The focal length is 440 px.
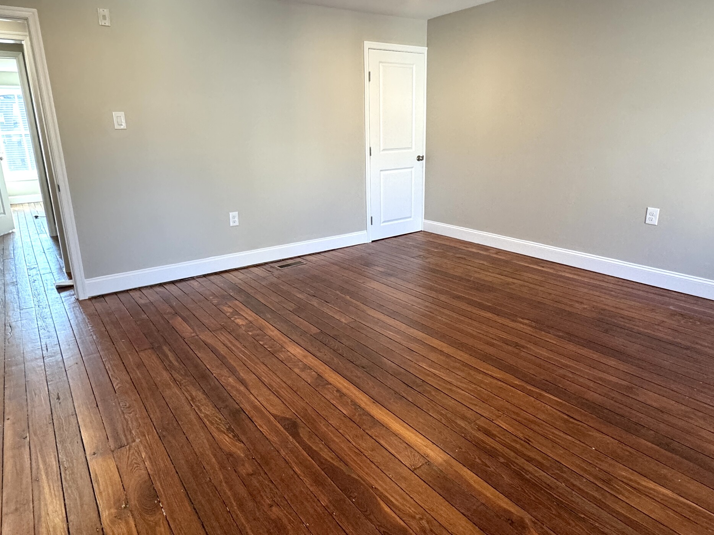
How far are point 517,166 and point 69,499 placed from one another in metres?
4.33

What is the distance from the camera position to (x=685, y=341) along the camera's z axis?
274 cm

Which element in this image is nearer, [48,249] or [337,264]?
[337,264]

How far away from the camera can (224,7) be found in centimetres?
376

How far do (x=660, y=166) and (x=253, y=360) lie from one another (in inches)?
132

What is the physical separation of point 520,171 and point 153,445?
156 inches

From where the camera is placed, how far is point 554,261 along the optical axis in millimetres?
4335

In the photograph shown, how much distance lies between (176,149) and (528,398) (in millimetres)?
3314

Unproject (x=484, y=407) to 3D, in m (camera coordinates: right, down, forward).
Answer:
(0.61, 0.68, 2.14)

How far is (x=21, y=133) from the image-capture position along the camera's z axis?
28.3 ft

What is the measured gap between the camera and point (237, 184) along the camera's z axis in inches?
164

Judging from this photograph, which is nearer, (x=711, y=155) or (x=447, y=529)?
(x=447, y=529)

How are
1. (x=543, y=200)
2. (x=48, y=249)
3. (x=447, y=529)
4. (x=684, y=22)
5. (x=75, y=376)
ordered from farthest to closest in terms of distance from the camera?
(x=48, y=249) → (x=543, y=200) → (x=684, y=22) → (x=75, y=376) → (x=447, y=529)

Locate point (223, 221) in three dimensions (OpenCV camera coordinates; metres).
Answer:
(-1.26, -0.43, 4.18)

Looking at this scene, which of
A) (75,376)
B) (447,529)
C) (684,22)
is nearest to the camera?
(447,529)

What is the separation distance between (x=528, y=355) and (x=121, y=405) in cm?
222

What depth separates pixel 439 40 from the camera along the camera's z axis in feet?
16.3

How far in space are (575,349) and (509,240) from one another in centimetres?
221

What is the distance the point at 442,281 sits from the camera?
389 cm

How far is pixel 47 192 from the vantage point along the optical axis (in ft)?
16.6

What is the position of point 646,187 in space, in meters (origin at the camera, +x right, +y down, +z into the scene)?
(2.32, -0.64, 3.57)

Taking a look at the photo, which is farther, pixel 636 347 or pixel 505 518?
pixel 636 347

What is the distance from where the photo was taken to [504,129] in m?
4.52
